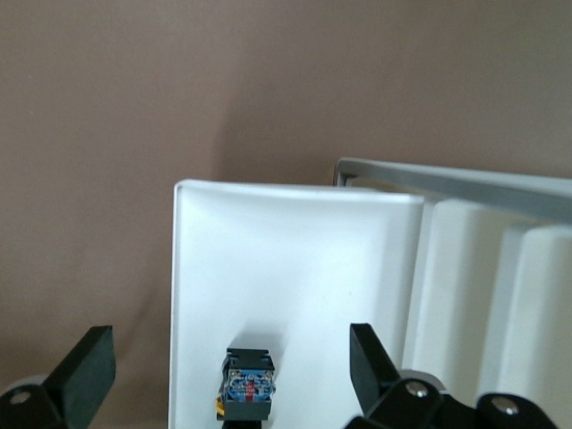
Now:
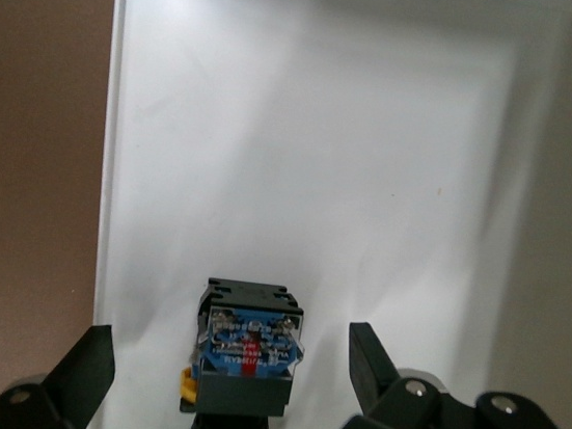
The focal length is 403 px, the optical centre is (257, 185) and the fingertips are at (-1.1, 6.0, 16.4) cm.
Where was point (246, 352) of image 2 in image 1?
[247, 390]
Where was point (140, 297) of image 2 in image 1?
[192, 362]
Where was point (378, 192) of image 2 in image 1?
[316, 297]
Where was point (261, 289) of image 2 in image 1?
[254, 354]
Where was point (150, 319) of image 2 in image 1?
[198, 373]
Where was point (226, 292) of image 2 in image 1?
[236, 358]
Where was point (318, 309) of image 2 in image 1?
[284, 364]
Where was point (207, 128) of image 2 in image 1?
[223, 274]
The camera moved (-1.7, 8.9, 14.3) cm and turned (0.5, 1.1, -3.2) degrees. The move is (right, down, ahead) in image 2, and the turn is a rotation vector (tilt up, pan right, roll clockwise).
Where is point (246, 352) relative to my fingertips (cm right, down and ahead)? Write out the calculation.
In image 1: (247, 390)
Lens distortion: small
Corrected for the turn = (247, 390) rotated by (-0.5, -1.1, 3.2) degrees = (228, 394)
Parallax in y = 394 − 352 = 42 px
Pixels from centre = 394 − 185 = 209 px
Depth = (focal length × move down − pixels from centre × move ahead) / parallax = (403 × 8.9 − 209 × 14.3) / 42 = (3586.7 − 2988.7) / 42 = 598 / 42 = 14.2 cm
Right of the camera = (x − centre x) × depth / focal length = (246 − 257) × 14.2 / 403 = -0.4 cm
Down from the camera = (y − centre y) × depth / focal length = (352 − 185) × 14.2 / 403 = 5.9 cm
From the fingertips = (right, down, depth) − fingertips = (-0.4, 5.9, 14.2) − (-1.1, 6.0, 16.4) = (0.7, -0.1, -2.2) cm
Between the fingers? yes
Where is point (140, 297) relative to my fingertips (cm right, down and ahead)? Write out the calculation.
In image 1: (192, 362)
Lens distortion: small
Corrected for the turn = (192, 362) rotated by (-0.5, -1.1, 3.2) degrees = (174, 363)
Parallax in y = 363 − 297 = 66 px
Pixels from centre = 363 − 185 = 178 px
Depth = (focal length × move down − pixels from centre × move ahead) / parallax = (403 × 8.9 − 178 × 14.3) / 66 = (3586.7 − 2545.4) / 66 = 1041.3 / 66 = 15.8 cm
Right of the camera = (x − centre x) × depth / focal length = (140 − 257) × 15.8 / 403 = -4.6 cm
Down from the camera = (y − centre y) × depth / focal length = (297 − 185) × 15.8 / 403 = 4.4 cm
From the fingertips = (right, down, depth) − fingertips = (-4.6, 4.4, 15.8) − (-1.1, 6.0, 16.4) = (-3.5, -1.6, -0.6) cm
Between the fingers? maybe
